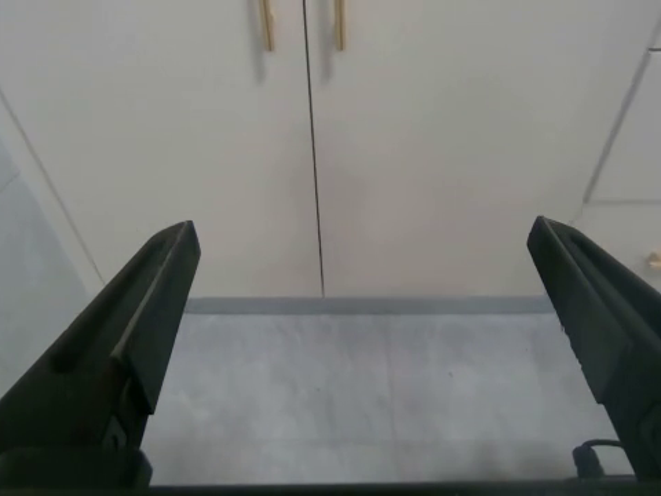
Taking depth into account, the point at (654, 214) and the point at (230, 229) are 0.671 m apart.
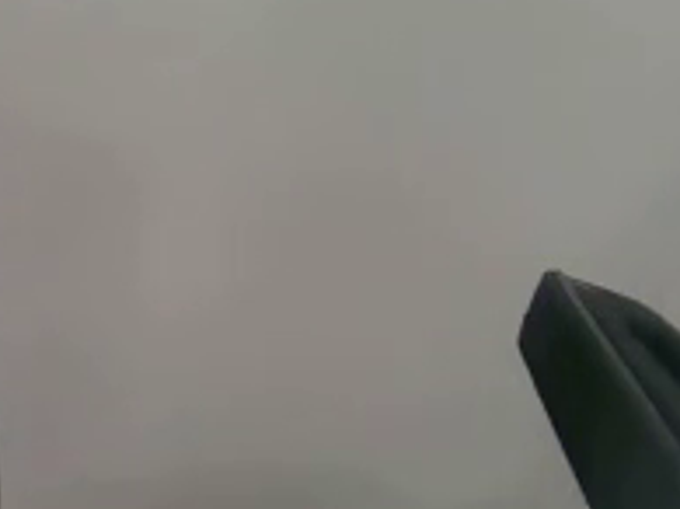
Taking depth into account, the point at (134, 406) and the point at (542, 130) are 0.276 m apart.
